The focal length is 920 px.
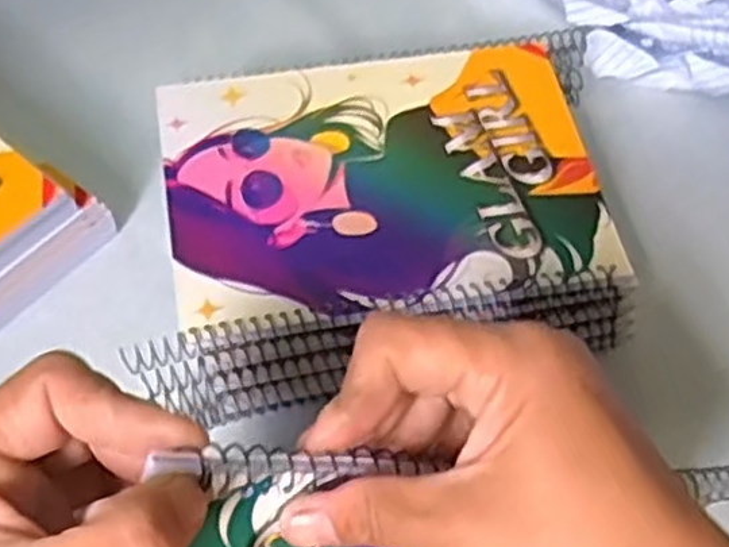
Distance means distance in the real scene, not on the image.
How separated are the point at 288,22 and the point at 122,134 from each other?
129 mm

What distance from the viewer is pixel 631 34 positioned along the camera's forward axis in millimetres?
537

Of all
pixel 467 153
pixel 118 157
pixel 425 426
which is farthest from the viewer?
pixel 118 157

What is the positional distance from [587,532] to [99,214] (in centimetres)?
32.5

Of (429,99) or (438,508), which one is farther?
(429,99)

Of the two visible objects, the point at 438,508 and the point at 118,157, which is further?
the point at 118,157

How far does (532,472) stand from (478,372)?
0.027m

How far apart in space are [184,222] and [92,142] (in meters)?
0.133

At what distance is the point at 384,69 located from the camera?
1.542ft

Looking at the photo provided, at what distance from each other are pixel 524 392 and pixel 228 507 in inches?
3.23

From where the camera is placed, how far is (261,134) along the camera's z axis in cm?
44.6

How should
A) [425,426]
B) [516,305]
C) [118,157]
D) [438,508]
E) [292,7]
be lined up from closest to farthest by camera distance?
[438,508]
[425,426]
[516,305]
[118,157]
[292,7]

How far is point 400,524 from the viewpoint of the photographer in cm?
23.1

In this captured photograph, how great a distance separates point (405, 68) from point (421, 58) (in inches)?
0.43

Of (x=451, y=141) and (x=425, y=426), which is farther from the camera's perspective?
(x=451, y=141)

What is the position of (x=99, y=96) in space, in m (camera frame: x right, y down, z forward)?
(-0.152, -0.101, 0.541)

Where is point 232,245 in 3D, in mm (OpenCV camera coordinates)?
(-58, -12, 409)

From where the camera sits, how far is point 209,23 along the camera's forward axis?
1.880 feet

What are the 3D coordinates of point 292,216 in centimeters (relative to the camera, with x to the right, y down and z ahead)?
(-3.2, -2.5, 41.9)

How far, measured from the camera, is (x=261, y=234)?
41.4cm

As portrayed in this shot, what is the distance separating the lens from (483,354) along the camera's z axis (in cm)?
22.4

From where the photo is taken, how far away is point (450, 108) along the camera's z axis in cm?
45.8

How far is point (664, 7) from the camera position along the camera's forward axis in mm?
506
